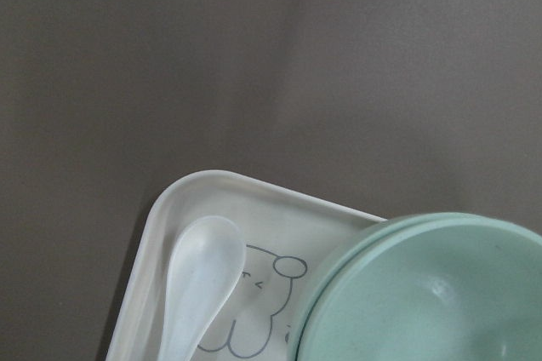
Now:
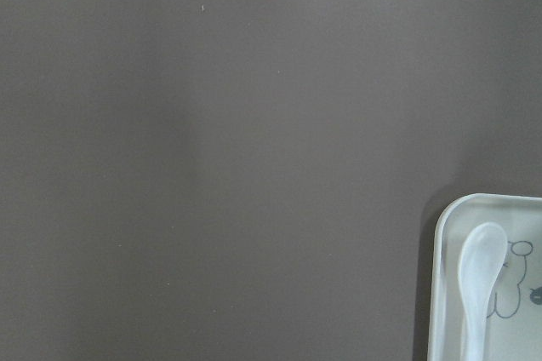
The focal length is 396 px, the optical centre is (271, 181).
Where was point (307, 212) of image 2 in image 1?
out of view
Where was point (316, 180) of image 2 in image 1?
out of view
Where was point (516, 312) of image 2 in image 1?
[258, 354]
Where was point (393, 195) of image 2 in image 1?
[109, 145]
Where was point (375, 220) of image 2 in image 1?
[72, 175]
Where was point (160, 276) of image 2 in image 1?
out of view
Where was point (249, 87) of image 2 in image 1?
out of view
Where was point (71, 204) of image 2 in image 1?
out of view
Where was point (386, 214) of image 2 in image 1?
[92, 169]
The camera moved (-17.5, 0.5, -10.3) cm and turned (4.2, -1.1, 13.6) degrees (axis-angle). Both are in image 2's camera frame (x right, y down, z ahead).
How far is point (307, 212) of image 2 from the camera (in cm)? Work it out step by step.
Match in image 1: out of view, so can't triangulate
Depth by eye ~ 30.1 cm
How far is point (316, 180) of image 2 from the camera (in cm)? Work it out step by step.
Match in image 1: out of view, so can't triangulate
Depth by eye ~ 30.2 cm
